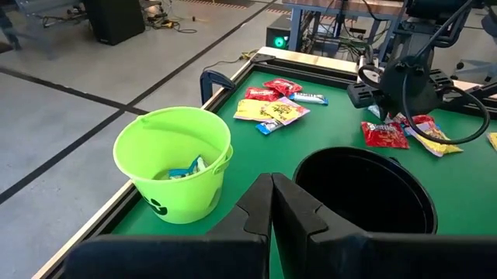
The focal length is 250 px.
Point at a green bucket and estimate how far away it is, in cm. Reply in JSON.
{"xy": [180, 132], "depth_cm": 39.8}
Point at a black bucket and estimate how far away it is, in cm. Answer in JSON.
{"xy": [358, 180], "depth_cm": 32.1}
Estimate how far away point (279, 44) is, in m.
2.194
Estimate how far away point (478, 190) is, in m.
0.411
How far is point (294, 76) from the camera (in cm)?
68.5
